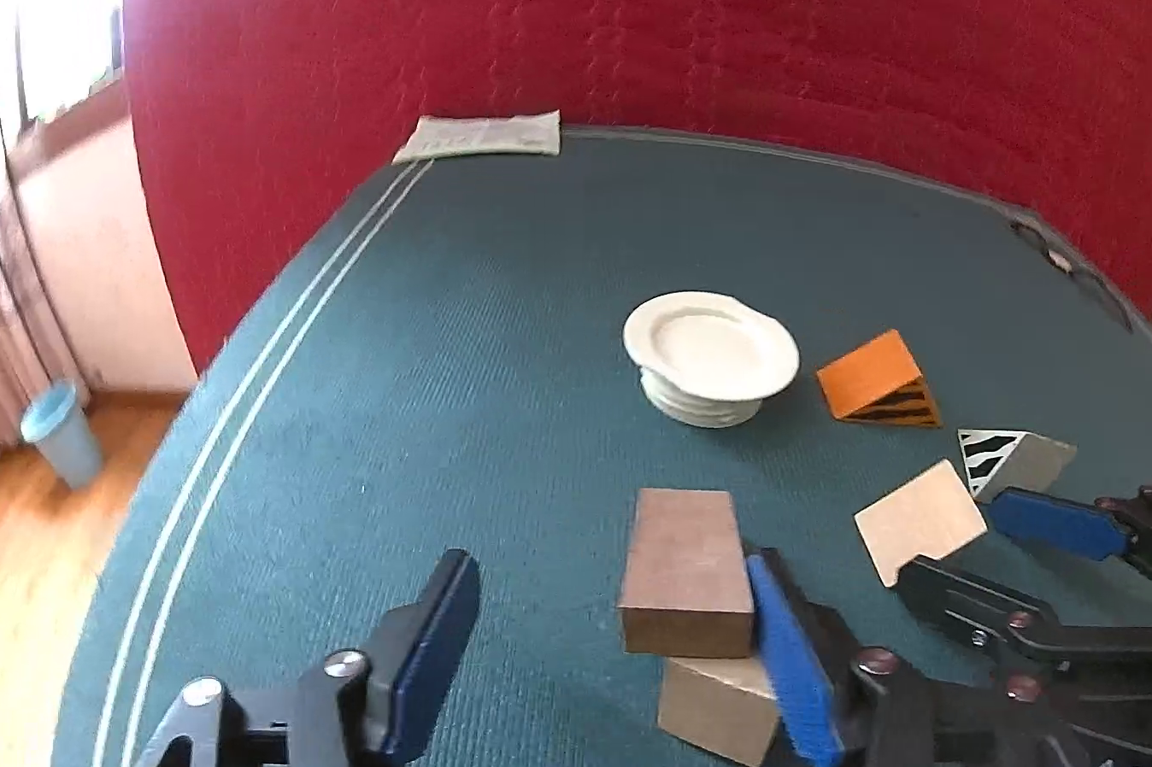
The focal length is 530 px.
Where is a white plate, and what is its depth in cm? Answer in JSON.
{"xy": [719, 350], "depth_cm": 19.5}
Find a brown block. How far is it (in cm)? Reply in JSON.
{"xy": [685, 601], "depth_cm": 10.2}
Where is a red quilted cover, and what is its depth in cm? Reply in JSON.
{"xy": [847, 19], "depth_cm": 39.2}
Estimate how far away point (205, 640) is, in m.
0.115
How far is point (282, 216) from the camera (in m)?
0.510
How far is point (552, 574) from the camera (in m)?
0.148
